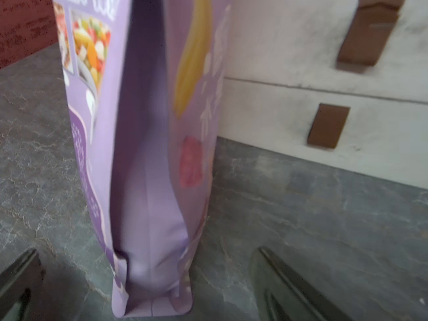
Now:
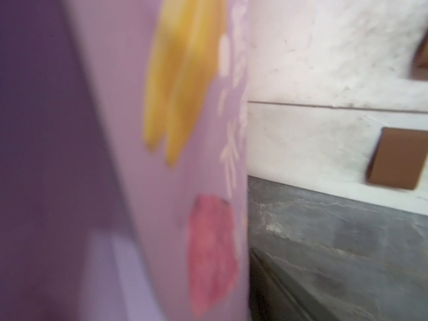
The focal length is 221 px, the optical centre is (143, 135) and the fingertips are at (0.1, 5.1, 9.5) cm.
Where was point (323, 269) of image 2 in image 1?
[269, 199]
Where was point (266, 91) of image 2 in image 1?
[245, 71]
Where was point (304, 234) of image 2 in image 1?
[260, 179]
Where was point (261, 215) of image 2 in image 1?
[232, 166]
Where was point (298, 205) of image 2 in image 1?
[260, 160]
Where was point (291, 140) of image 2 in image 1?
[260, 111]
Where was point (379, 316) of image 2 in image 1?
[298, 225]
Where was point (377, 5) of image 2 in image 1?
[318, 16]
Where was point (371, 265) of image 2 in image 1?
[300, 197]
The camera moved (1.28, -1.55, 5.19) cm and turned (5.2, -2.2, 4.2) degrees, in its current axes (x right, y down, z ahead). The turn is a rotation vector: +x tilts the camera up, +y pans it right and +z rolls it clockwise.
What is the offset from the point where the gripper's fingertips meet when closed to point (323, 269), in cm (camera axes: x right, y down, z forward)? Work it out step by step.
In image 1: (269, 199)
Lens distortion: small
Corrected for the turn = (269, 199) rotated by (-5.2, 2.2, -4.2) degrees = (290, 213)
Shift in y = 213 − 269 = -56 px
Pixels from centre = 213 − 135 = 78 px
Depth = (focal length × move down − pixels from centre × move ahead) / shift = (221 × (-1.55) − 78 × 5.19) / (-56) = (-342.55 − 404.82) / (-56) = -747.37 / (-56) = 13.3 cm
Right of the camera ≈ 10.8 cm
Down from the camera ≈ 7.5 cm
Offset = (right, down, depth) − fingertips = (10.8, 7.5, 13.3) − (0.1, 5.1, 9.5) = (10.7, 2.4, 3.8) cm
Between the fingers? no
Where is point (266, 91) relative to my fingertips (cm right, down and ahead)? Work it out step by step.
In image 1: (245, 71)
Lens distortion: small
Corrected for the turn = (245, 71) rotated by (-5.2, 2.2, -4.2) degrees = (249, 84)
Shift in x = 249 − 266 = -17 px
Pixels from centre = 249 − 143 = 106 px
Depth = (focal length × move right − pixels from centre × move ahead) / shift = (221 × 1.28 − 106 × 5.19) / (-17) = (282.88 − 550.14) / (-17) = -267.26 / (-17) = 15.7 cm
Right of the camera ≈ 8.7 cm
Down from the camera ≈ -2.9 cm
Offset = (right, down, depth) − fingertips = (8.7, -2.9, 15.7) − (0.1, 5.1, 9.5) = (8.6, -8.0, 6.2) cm
Between the fingers? no
